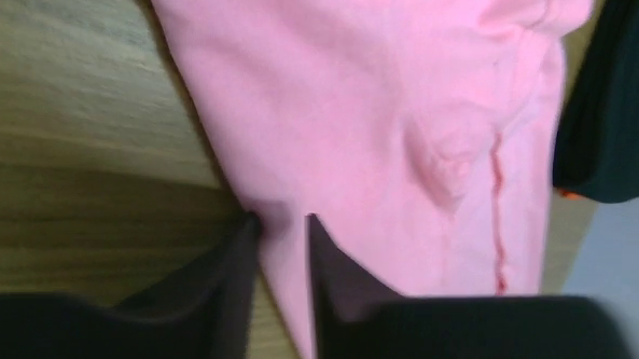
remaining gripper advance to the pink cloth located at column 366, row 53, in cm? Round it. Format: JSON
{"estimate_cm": 5}
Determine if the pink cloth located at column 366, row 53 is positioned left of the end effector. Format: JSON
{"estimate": false}
